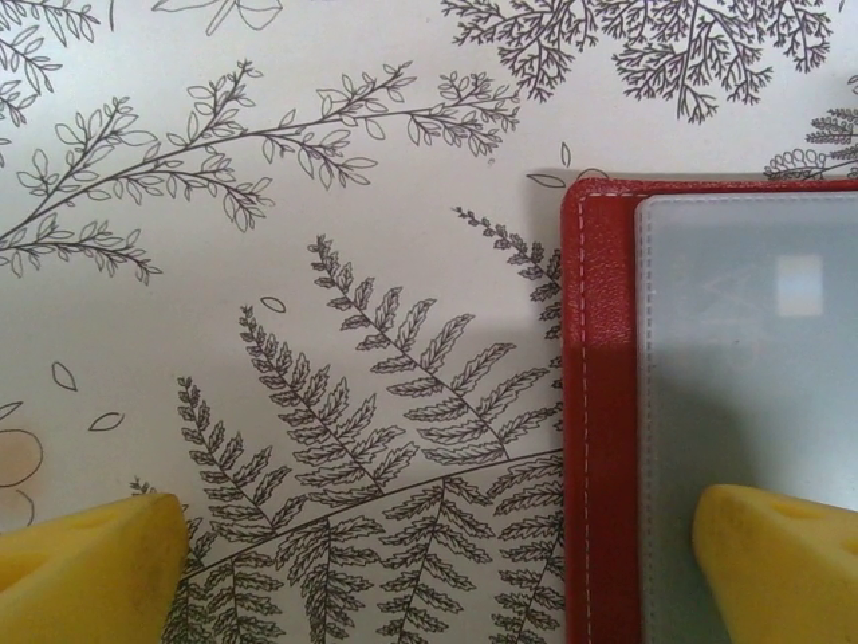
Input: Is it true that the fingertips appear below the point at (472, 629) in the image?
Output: no
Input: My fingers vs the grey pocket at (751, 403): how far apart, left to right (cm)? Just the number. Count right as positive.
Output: +5.7
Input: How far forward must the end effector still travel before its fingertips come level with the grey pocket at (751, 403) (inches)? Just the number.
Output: 0.4
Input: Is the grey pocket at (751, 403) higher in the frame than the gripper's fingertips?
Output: yes
